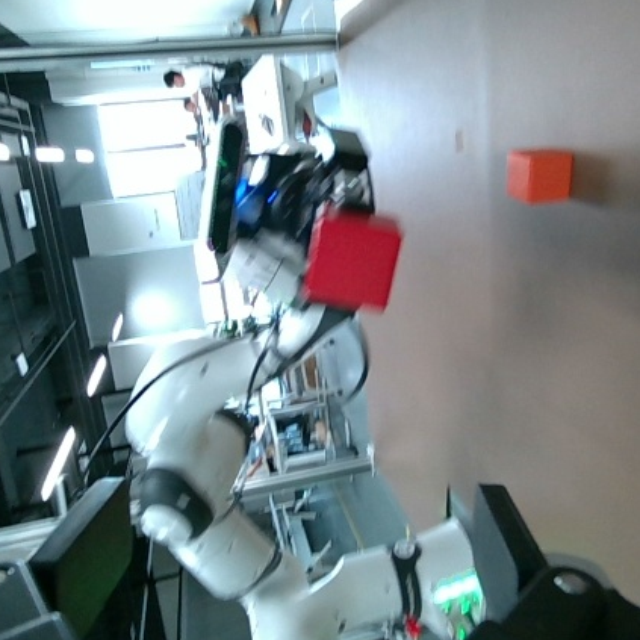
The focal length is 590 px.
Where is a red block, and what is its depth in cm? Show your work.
Position in the image: (540, 174)
Edge pixels: (507, 177), (571, 177)
Apparent span = 571 - 507 = 64 px
True span ~ 6.6 cm
Depth = focal length * true span / apparent span = 590 * 6.6 / 64 = 60.8 cm
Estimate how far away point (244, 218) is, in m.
0.458
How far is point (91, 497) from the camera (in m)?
0.136
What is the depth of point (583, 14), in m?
0.550
